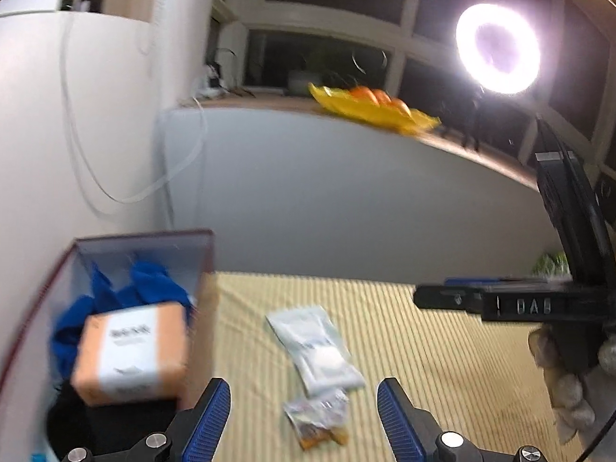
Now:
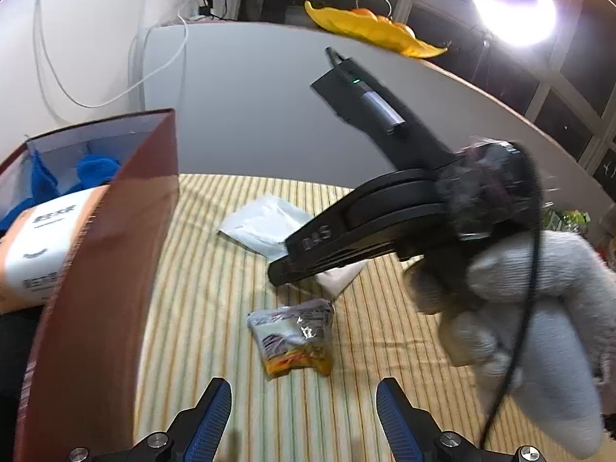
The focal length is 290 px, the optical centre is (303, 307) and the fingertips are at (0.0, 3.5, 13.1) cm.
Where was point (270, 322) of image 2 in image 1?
[303, 410]
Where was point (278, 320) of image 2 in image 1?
[309, 408]
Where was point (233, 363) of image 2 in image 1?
[279, 443]
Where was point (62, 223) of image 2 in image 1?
[144, 344]
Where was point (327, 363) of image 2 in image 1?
[345, 435]
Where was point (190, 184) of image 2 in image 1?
[225, 285]
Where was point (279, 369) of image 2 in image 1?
[310, 444]
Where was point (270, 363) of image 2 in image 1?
[305, 441]
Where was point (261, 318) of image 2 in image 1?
[296, 407]
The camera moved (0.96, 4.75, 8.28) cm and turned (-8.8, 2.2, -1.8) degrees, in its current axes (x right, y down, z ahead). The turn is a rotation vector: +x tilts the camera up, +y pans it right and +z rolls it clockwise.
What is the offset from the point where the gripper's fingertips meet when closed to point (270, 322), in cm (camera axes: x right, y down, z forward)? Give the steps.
Match in image 1: (303, 410)
Lens distortion: too large to triangulate
Estimated depth: about 18.9 cm
Right of the camera = (x - centre x) * depth / focal length = (270 - 303) * 18.9 / 290 = -2.2 cm
Down from the camera = (y - centre y) * depth / focal length = (322 - 307) * 18.9 / 290 = 1.0 cm
Offset = (right, down, depth) - fingertips = (-2.2, 1.0, 18.9) - (0.0, 3.5, 13.1) = (-2.2, -2.5, 5.8) cm
Between the fingers? no
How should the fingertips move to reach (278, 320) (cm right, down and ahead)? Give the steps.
Match in image 1: (309, 408)
Lens distortion: too large to triangulate
Estimated depth: about 19.0 cm
Right of the camera = (x - centre x) * depth / focal length = (278 - 303) * 19.0 / 290 = -1.6 cm
Down from the camera = (y - centre y) * depth / focal length = (320 - 307) * 19.0 / 290 = 0.9 cm
Offset = (right, down, depth) - fingertips = (-1.6, 0.9, 19.0) - (0.0, 3.5, 13.1) = (-1.6, -2.6, 5.9) cm
Between the fingers? no
